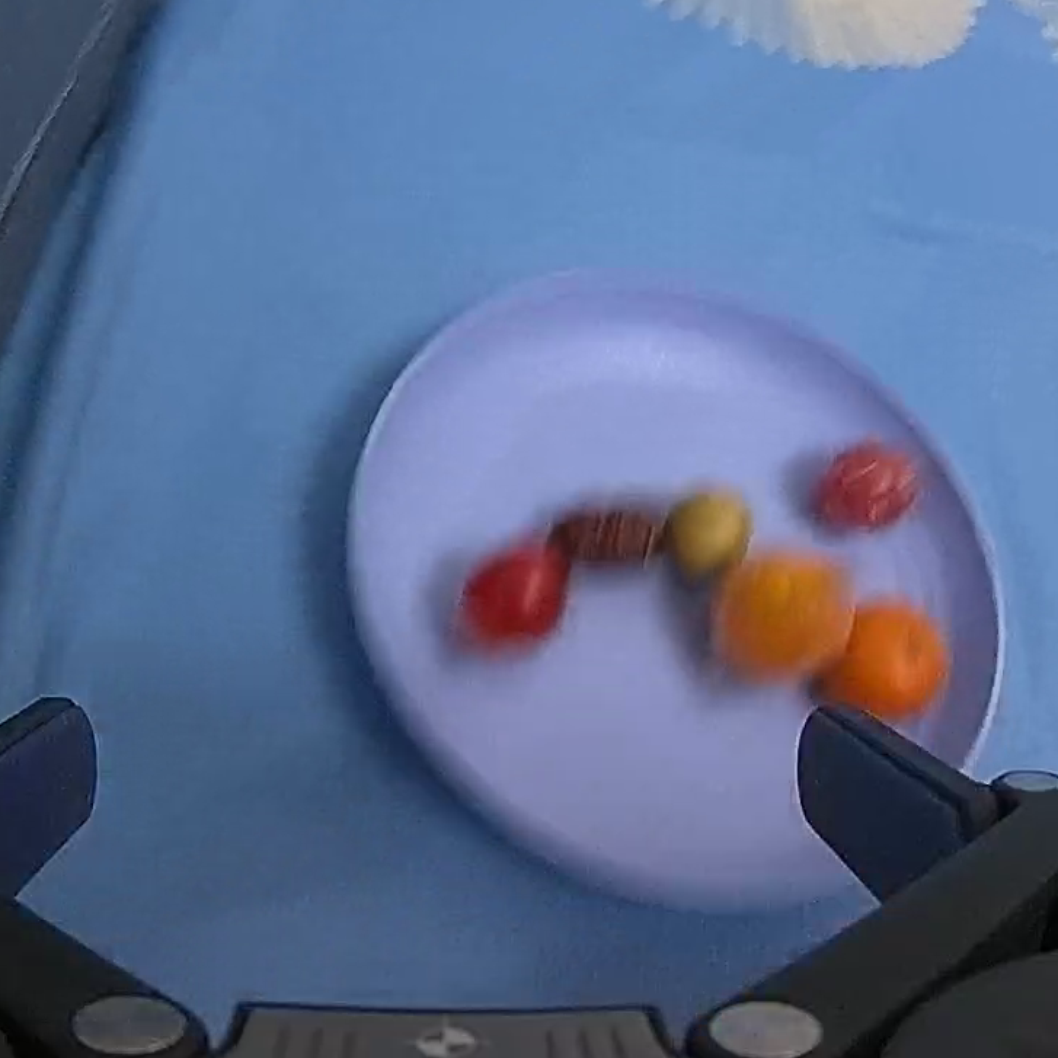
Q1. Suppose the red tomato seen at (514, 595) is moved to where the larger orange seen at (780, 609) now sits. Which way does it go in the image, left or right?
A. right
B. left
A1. A. right

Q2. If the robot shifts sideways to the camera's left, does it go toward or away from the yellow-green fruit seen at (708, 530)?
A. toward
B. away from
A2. B. away from

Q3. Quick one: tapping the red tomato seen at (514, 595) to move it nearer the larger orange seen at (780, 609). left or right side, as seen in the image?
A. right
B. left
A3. B. left

